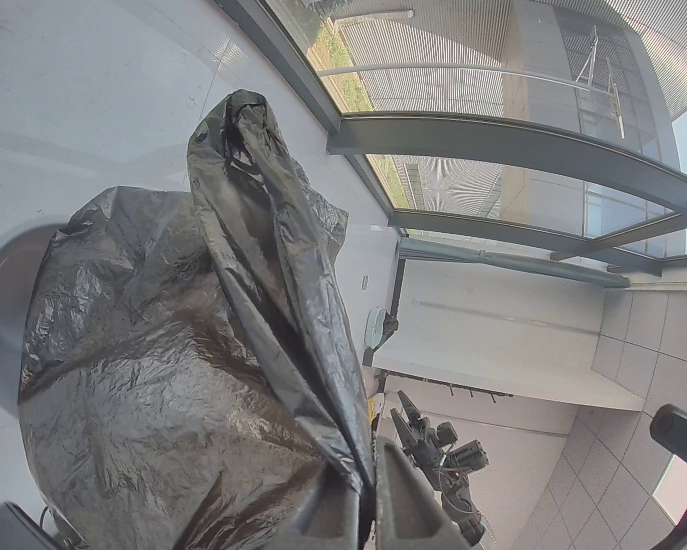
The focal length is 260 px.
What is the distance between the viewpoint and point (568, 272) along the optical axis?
2.222 meters

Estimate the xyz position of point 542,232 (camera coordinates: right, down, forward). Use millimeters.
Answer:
(1711, -415, 1911)

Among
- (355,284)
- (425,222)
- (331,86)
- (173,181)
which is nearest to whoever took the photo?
(173,181)

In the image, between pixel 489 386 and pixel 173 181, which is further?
pixel 489 386

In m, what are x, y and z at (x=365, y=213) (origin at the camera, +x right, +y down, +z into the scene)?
(0.152, -0.427, 1.801)

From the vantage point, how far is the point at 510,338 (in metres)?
2.524

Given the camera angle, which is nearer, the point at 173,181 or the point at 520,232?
the point at 173,181

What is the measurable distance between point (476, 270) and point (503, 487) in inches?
116.34

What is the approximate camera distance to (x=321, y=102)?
2.933 feet

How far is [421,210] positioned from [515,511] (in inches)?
163.59

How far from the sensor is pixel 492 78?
2.558ft

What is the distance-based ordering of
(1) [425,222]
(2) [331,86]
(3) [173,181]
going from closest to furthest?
(3) [173,181], (2) [331,86], (1) [425,222]

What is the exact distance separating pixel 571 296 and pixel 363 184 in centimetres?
263.2

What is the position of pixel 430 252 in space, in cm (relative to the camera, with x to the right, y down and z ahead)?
(98.4, -27.2, 290.6)

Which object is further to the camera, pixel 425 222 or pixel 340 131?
pixel 425 222

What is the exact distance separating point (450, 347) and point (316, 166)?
248.4 centimetres

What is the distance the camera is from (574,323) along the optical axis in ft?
7.400

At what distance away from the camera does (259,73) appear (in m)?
0.658

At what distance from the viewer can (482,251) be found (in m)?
2.692

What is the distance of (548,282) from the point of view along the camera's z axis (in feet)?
8.067

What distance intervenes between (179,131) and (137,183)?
15.2 centimetres

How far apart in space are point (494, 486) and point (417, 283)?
2.957 m

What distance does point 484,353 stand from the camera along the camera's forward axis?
259.1 centimetres
